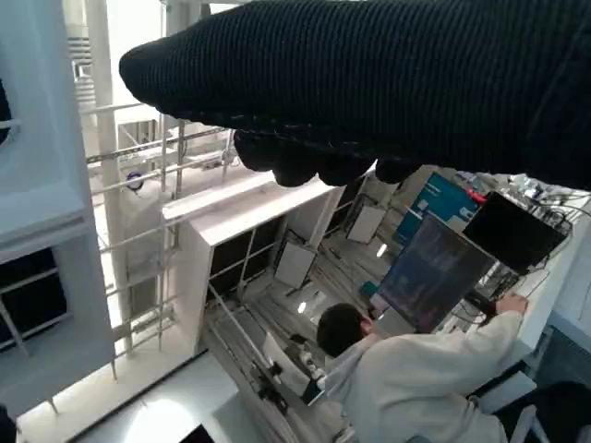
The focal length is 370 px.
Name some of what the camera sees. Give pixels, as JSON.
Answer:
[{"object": "glove", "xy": [369, 83]}, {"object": "seated person", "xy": [407, 369]}]

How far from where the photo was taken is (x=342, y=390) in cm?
110.5
